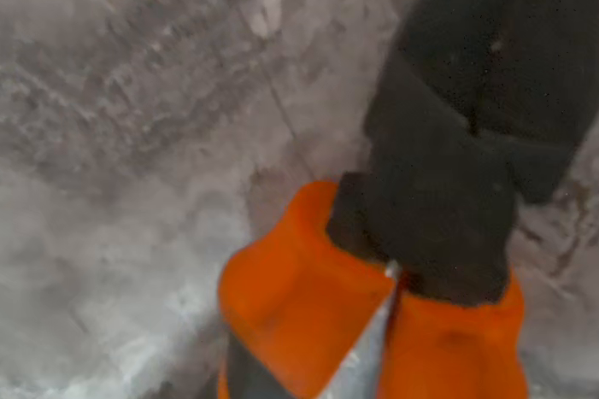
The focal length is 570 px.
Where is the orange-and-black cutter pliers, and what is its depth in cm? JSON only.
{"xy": [490, 89], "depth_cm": 6.2}
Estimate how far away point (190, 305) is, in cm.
9.8
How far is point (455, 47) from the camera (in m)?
0.06
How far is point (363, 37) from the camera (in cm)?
7.4
